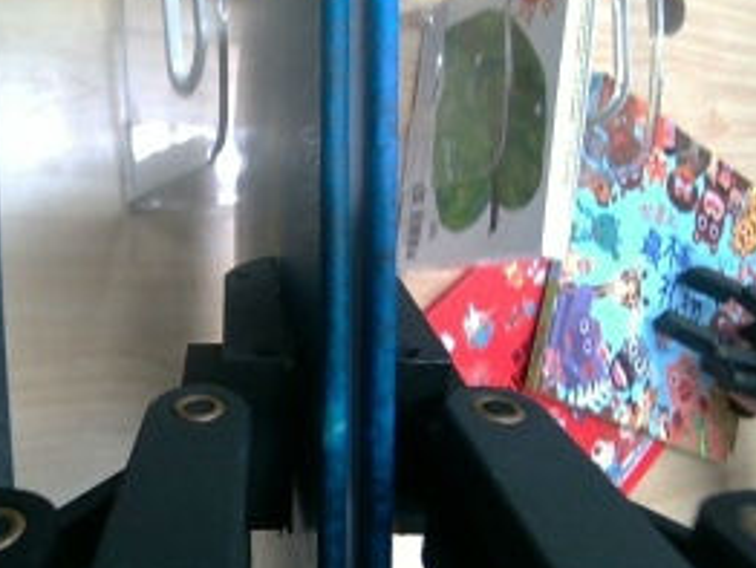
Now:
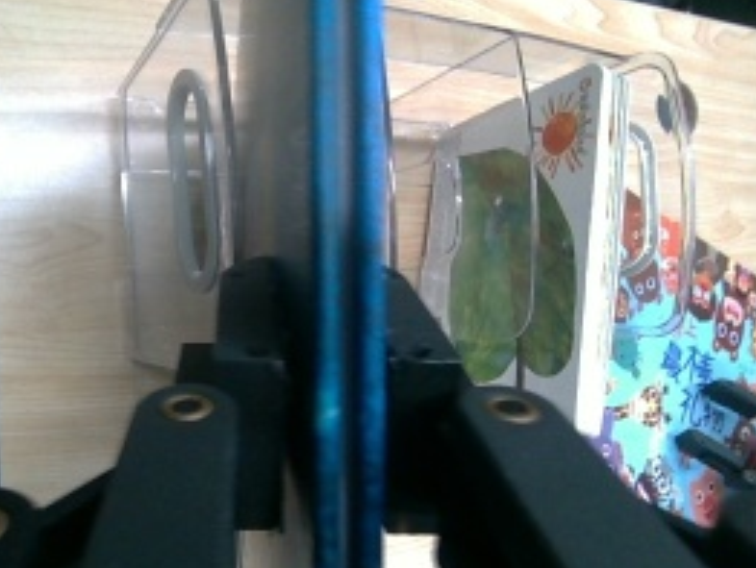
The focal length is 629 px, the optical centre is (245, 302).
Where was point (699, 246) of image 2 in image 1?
[681, 137]
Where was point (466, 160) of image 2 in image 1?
[450, 32]
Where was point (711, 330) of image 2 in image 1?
[691, 221]
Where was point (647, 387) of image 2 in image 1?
[627, 270]
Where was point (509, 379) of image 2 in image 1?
[484, 225]
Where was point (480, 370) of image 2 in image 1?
[458, 219]
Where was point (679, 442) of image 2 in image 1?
[657, 325]
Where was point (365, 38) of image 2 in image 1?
moved
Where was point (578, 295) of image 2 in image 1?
[549, 129]
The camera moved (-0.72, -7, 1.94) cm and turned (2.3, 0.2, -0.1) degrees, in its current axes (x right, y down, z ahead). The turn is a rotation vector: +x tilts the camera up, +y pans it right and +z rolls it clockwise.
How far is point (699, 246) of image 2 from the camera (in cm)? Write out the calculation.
In image 1: (681, 137)
Lens distortion: small
With the camera's turn undone = (681, 137) rotated by (-2.3, -0.2, 0.1) degrees = (674, 165)
Shift in y = 165 − 246 = -81 px
Pixels from centre = 165 − 302 = -137 px
Depth = (focal length × move down − pixels from centre × move ahead) ÷ shift = (629 × (-7) − (-137) × 1.94) ÷ (-81) = (-4403 − (-265.78)) ÷ (-81) = -4137.22 ÷ (-81) = 51.1 cm
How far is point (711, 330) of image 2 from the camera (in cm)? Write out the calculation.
In image 1: (691, 221)
Lens distortion: small
With the camera's turn undone = (691, 221) rotated by (-2.3, -0.2, 0.1) degrees = (686, 247)
Shift in y = 247 − 330 = -83 px
Pixels from centre = 247 − 302 = -55 px
Depth = (focal length × move down − pixels from centre × move ahead) ÷ shift = (629 × (-7) − (-55) × 1.94) ÷ (-83) = (-4403 − (-106.7)) ÷ (-83) = -4296.3 ÷ (-83) = 51.8 cm
